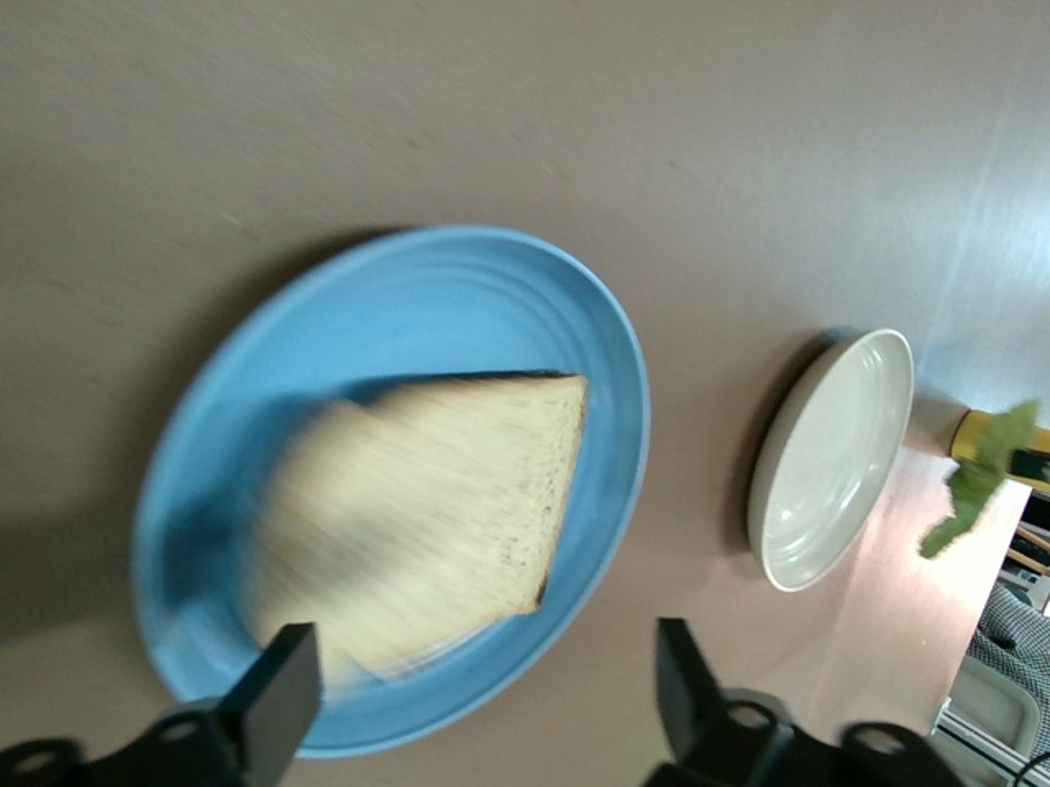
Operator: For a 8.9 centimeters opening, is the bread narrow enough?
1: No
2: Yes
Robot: 1
